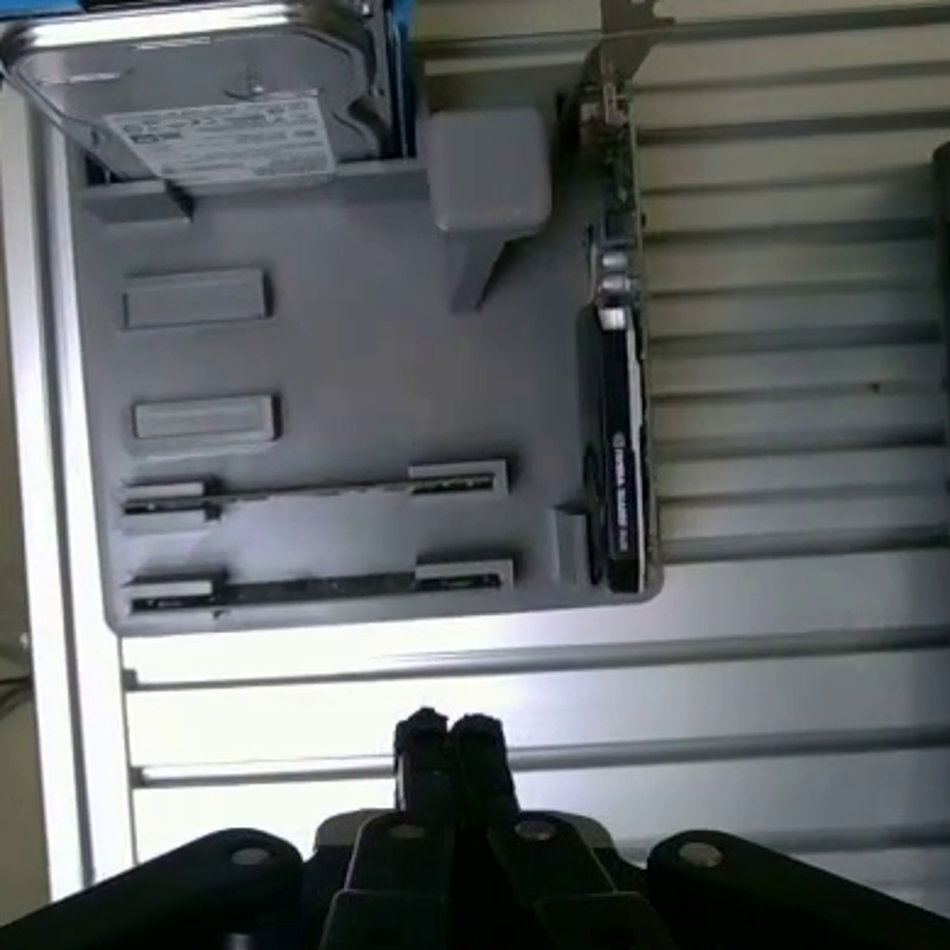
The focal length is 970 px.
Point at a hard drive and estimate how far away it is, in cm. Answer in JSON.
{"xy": [208, 123], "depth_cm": 28.1}
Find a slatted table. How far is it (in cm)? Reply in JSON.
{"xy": [572, 694], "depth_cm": 37.8}
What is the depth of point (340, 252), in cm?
36.4
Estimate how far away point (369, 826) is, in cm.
11.3
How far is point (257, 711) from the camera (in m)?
0.384
